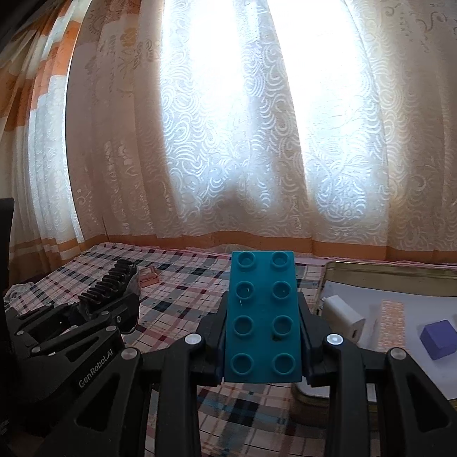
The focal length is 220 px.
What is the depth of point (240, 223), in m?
0.446
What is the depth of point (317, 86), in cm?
27.1
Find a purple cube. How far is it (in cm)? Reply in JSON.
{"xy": [433, 335], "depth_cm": 15.7}
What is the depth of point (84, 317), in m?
0.123
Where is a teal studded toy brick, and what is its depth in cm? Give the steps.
Position in the image: (262, 318)
Endpoints: (226, 317), (298, 317)
Apparent size = 298 - 226 = 72 px
Physical size ~ 3.1 cm
Depth = focal length * physical size / apparent size = 220 * 3.1 / 72 = 9.5 cm
